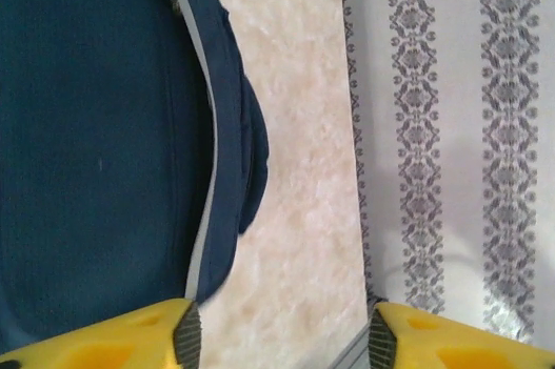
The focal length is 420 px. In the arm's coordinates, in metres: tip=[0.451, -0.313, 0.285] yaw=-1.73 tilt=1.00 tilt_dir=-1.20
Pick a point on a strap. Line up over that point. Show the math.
Strap: pixel (198, 250)
Where the gripper would land: (20, 242)
Offset right in the picture ~ 0.090 m
Offset up in the picture ~ -0.015 m
Picture right, in the arm's axes = (cos(yaw), sin(yaw)) = (cos(-1.73), sin(-1.73)) = (-0.159, -0.987)
Picture up, in the arm's axes = (-sin(yaw), cos(yaw)) = (0.987, -0.159)
Move = offset right * picture right + offset up * picture up = 0.090 * (-0.159, -0.987) + (-0.015) * (0.987, -0.159) = (-0.029, -0.086) m
New position = tip + move = (0.451, -0.313) + (-0.029, -0.086) = (0.422, -0.399) m
Distance to move = sqrt((-0.029)**2 + (-0.086)**2) = 0.091 m
Lined up before the move (within 0.02 m)? 0.091 >= 0.02, so no
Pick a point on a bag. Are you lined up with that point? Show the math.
Bag: pixel (110, 138)
Where the gripper would land: (20, 242)
Offset right in the picture ~ 0.044 m
Offset up in the picture ~ 0.049 m
Picture right, in the arm's axes = (cos(yaw), sin(yaw)) = (cos(-1.73), sin(-1.73)) = (-0.159, -0.987)
Picture up, in the arm's axes = (-sin(yaw), cos(yaw)) = (0.987, -0.159)
Move = offset right * picture right + offset up * picture up = 0.044 * (-0.159, -0.987) + 0.049 * (0.987, -0.159) = (0.041, -0.051) m
New position = tip + move = (0.451, -0.313) + (0.041, -0.051) = (0.492, -0.364) m
Distance to move = sqrt(0.041**2 + (-0.051)**2) = 0.065 m
Lined up (within 0.02 m)? 0.065 >= 0.02, so no
